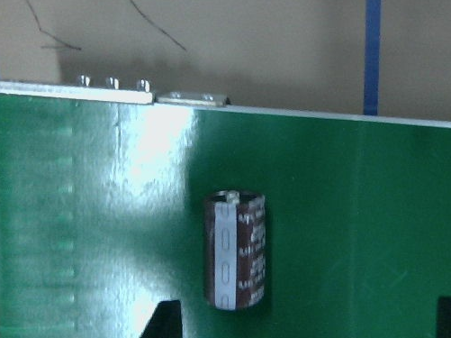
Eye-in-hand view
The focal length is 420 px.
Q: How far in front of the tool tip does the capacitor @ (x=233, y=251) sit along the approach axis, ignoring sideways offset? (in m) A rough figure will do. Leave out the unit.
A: 0.04
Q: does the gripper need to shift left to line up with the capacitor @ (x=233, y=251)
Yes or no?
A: yes
